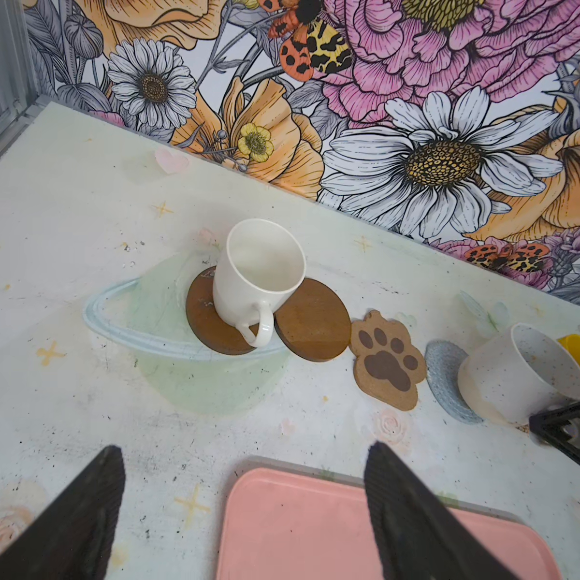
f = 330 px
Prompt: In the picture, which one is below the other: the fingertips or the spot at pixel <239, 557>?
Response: In the picture, the spot at pixel <239, 557> is below the fingertips.

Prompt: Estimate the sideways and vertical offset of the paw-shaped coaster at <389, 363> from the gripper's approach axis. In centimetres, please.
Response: Move 19.2 centimetres to the right and 19.8 centimetres down.

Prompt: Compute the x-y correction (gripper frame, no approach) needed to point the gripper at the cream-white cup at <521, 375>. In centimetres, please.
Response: In the tool frame, pointing the fingers straight at the cream-white cup at <521, 375> calls for a shift of 29.8 centimetres to the right and 15.5 centimetres down.

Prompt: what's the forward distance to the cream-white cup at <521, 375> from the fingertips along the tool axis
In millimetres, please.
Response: Approximately 204 millimetres.

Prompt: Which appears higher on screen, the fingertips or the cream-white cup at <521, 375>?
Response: In the photo, the cream-white cup at <521, 375> appears higher than the fingertips.

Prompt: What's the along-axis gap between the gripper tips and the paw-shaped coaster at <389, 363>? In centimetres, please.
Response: Around 27.4 centimetres forward.

